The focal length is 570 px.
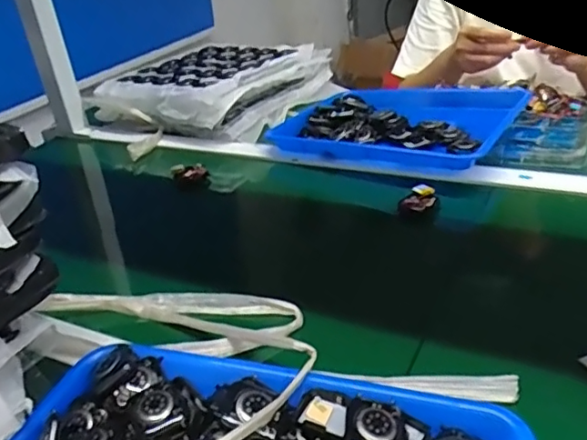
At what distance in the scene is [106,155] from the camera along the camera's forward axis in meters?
1.032

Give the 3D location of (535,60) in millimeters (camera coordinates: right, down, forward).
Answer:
(409, -270, 965)

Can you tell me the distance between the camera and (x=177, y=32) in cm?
185.6

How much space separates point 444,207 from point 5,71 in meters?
1.021

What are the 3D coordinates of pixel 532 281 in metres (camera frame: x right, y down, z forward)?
(0.459, 0.118, 1.094)

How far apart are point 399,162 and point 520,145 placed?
166 millimetres

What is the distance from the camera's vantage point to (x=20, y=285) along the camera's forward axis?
378 mm

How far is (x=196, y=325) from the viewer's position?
1.667 feet

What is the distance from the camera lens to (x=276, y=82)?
3.182ft

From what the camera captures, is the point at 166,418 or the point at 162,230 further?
the point at 162,230

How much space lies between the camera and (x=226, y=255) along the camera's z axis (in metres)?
2.061

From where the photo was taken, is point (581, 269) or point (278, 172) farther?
point (581, 269)

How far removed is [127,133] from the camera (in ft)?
3.215

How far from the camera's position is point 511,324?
1.132 metres

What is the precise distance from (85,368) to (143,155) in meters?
0.502

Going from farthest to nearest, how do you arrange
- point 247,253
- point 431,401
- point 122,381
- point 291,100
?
point 247,253
point 291,100
point 122,381
point 431,401

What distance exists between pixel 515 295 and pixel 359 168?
0.538 metres

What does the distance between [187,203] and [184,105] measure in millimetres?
422

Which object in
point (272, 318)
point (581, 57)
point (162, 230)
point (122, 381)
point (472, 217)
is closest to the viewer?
point (122, 381)

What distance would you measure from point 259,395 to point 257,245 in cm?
181.1

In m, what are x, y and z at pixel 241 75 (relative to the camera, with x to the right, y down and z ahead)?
(-0.083, -0.233, 0.916)

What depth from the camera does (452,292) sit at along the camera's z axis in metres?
1.221

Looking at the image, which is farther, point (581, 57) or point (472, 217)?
point (581, 57)
